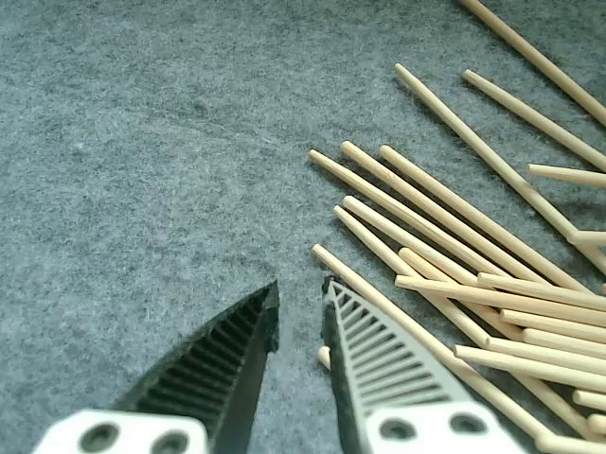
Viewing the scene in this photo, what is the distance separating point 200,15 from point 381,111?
116 mm

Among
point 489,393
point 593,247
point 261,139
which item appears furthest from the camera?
point 261,139

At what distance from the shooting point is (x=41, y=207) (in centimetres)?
19.0

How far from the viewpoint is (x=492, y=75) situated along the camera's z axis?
0.677 ft

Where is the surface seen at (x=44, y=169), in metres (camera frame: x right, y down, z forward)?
(-0.120, -0.026, 0.199)

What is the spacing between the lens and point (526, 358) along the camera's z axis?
0.485ft

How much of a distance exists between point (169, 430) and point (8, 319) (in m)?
0.136

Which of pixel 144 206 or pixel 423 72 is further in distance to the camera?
pixel 423 72

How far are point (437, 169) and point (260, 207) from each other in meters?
0.079

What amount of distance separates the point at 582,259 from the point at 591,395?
52 mm

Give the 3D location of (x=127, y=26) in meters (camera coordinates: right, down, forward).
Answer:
(-0.096, -0.109, 0.235)

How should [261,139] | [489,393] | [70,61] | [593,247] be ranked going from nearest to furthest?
[489,393] → [593,247] → [261,139] → [70,61]

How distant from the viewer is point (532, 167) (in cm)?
17.5

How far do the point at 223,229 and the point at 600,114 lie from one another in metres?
0.174

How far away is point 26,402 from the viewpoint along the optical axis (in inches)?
6.12

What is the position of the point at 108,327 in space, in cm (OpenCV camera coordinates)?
(-7.5, 3.9, 16.6)

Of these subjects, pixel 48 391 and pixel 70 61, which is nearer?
pixel 48 391

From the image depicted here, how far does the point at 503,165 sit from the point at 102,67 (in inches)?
7.95

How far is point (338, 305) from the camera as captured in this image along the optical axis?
12.0 centimetres

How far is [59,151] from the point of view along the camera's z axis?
203 millimetres

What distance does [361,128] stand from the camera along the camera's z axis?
0.199 metres

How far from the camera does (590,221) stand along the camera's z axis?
0.174m

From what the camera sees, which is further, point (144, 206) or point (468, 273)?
point (144, 206)
